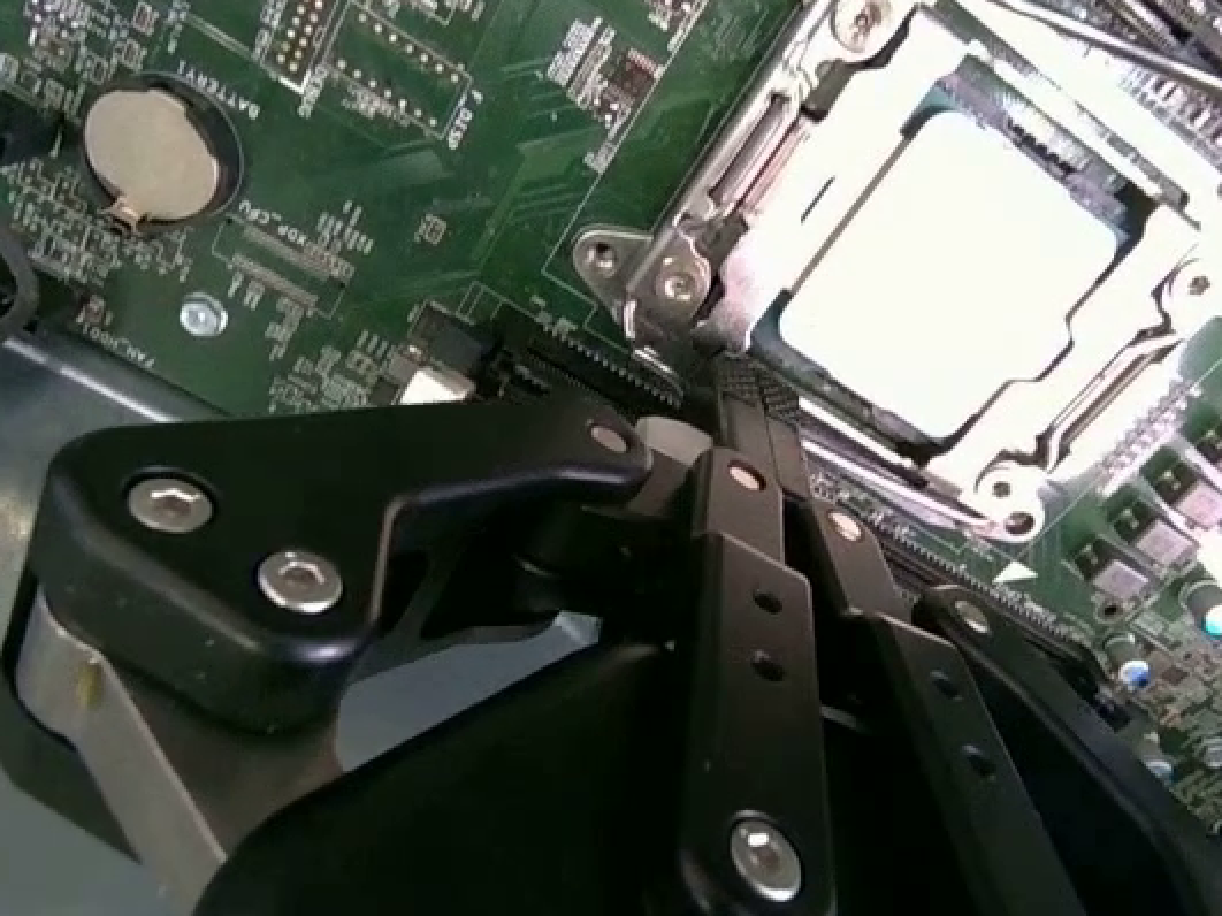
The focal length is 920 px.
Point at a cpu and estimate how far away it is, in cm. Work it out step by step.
Pixel: (960, 272)
Edge pixels: (863, 397), (1043, 173)
Apparent span = sqrt((1043 - 863)^2 + (397 - 173)^2) = 287 px
True span ≈ 4.3 cm
Depth = focal length * true span / apparent span = 920 * 4.3 / 287 = 13.8 cm
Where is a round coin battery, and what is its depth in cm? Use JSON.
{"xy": [150, 157], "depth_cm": 13.8}
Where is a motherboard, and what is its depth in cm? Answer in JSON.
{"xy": [445, 134], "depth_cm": 14.1}
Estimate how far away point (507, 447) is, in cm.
10.1
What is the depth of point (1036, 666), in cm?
11.0
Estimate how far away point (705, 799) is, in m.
0.065
